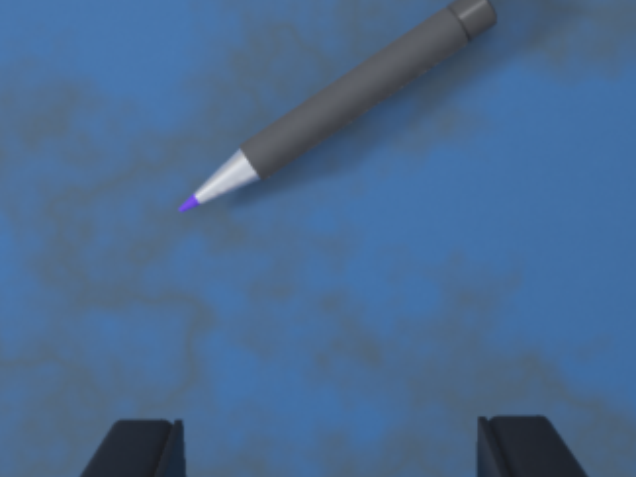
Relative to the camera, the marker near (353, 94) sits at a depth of 23 centimetres.
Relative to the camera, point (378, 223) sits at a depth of 25 centimetres.
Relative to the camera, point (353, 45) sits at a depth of 24 centimetres.
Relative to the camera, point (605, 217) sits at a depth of 25 centimetres.
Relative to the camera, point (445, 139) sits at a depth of 24 centimetres.
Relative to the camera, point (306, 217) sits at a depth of 25 centimetres.
